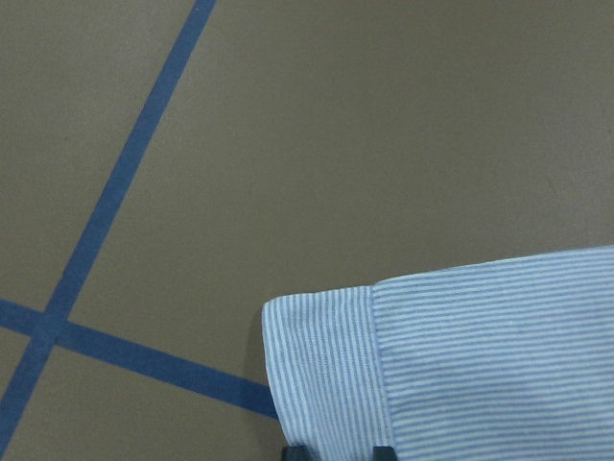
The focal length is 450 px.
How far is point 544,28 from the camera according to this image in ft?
0.744

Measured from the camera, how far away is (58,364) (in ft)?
0.567

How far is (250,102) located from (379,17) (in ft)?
0.267

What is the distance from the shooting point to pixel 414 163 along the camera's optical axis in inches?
7.94

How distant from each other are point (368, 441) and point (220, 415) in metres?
0.056

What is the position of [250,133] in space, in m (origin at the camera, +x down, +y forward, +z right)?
(-0.046, 0.206, -0.026)

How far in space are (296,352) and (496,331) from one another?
7.9 centimetres

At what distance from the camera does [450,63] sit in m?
0.219

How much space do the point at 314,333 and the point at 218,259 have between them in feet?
0.167

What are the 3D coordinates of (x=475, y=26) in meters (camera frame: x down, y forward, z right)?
(-0.105, 0.227, 0.086)

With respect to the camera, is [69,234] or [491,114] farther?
[491,114]

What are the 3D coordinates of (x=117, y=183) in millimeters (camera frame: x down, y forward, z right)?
(-22, 197, -84)

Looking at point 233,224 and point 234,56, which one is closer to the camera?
point 233,224

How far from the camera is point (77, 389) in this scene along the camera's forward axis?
17.0cm

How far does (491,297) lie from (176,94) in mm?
168

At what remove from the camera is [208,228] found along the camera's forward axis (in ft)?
0.628

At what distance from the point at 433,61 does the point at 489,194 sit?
0.073 m

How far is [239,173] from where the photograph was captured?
20.0 cm

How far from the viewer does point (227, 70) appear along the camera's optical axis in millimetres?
217

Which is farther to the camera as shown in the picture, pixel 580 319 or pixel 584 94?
pixel 584 94

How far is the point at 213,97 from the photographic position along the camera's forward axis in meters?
0.213
